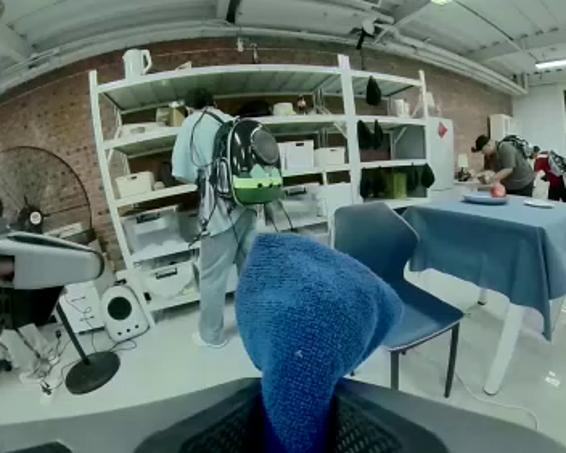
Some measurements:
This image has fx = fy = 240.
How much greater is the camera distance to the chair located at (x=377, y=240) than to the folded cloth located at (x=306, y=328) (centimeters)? 95
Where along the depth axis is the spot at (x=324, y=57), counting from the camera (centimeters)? 251
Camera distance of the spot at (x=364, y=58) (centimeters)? 264
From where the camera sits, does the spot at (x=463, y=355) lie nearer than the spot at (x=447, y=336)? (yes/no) yes
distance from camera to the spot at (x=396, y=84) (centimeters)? 222
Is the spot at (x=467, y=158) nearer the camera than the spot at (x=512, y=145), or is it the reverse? spot at (x=512, y=145)
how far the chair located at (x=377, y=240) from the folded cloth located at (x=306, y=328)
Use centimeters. 104
